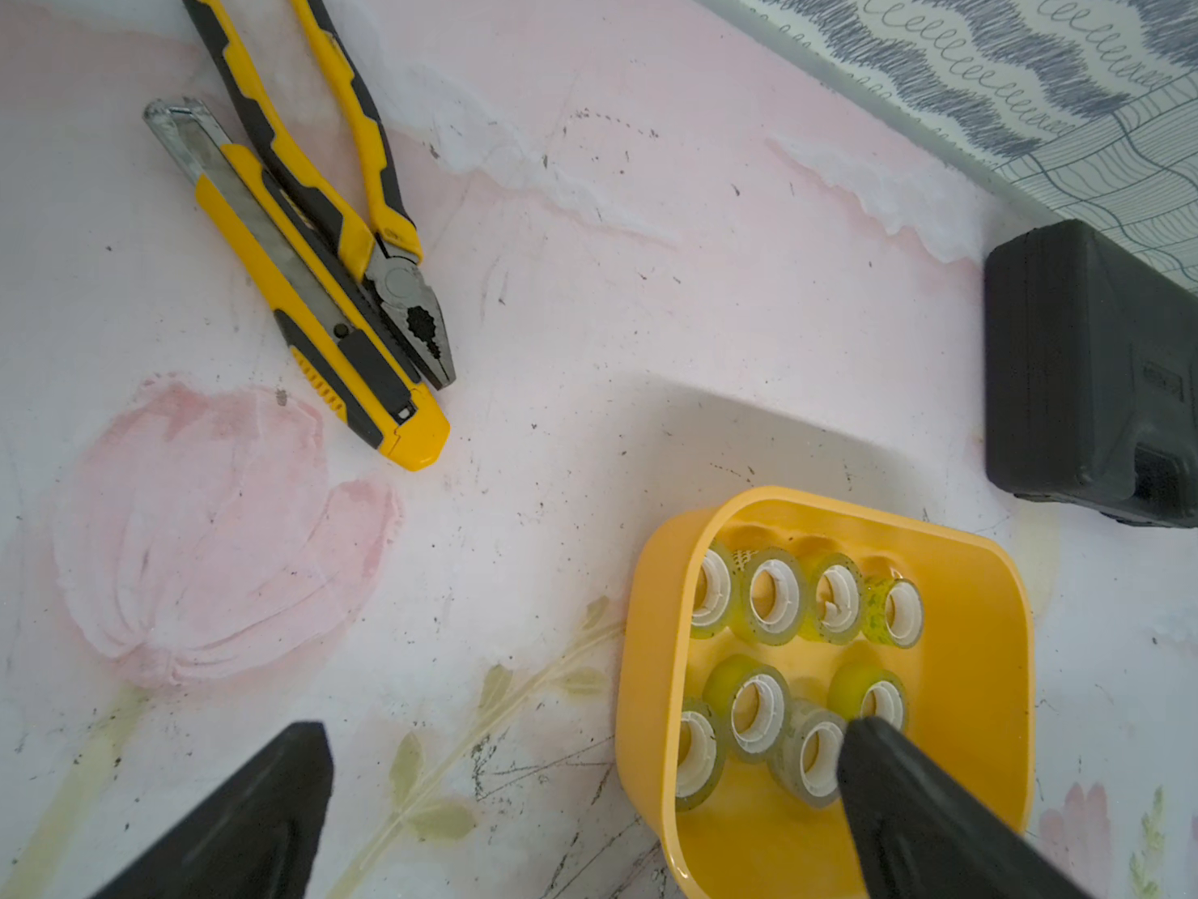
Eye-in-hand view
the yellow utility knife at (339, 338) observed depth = 21.8 centimeters
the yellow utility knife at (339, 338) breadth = 2.9 centimeters
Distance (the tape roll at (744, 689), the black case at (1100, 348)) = 34.5 centimeters
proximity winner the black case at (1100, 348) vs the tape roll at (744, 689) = The tape roll
